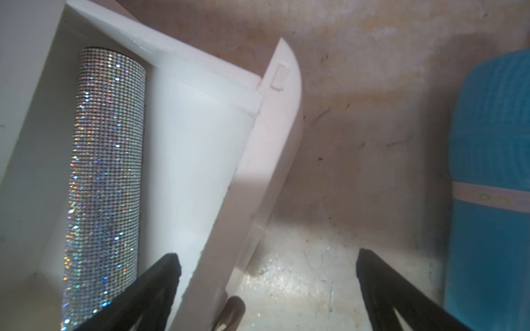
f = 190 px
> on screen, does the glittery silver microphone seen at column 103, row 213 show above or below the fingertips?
above
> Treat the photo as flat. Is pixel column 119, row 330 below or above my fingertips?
below
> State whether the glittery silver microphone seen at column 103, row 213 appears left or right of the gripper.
left
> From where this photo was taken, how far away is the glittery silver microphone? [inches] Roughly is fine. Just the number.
5
